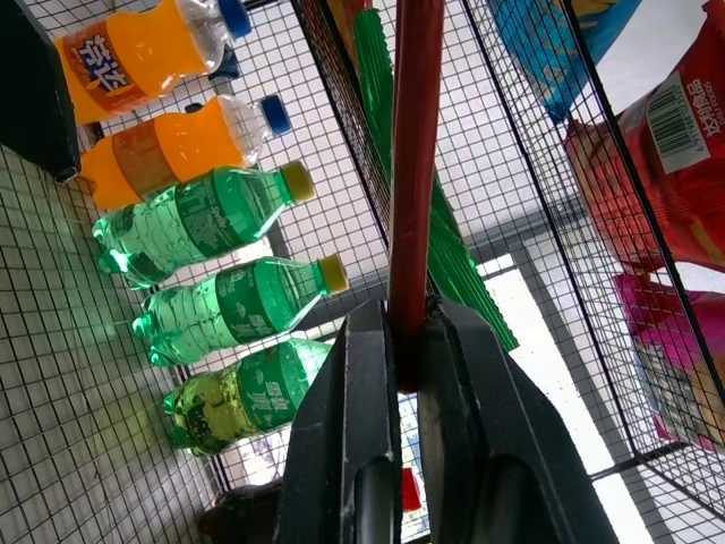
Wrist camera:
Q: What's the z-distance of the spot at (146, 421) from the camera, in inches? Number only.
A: 12.0
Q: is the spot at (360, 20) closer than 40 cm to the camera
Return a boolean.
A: True
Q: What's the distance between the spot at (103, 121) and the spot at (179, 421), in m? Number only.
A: 0.232
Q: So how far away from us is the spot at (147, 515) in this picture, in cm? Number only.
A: 27.1
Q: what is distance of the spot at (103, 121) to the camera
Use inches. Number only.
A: 13.3
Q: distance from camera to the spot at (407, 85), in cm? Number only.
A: 7.2
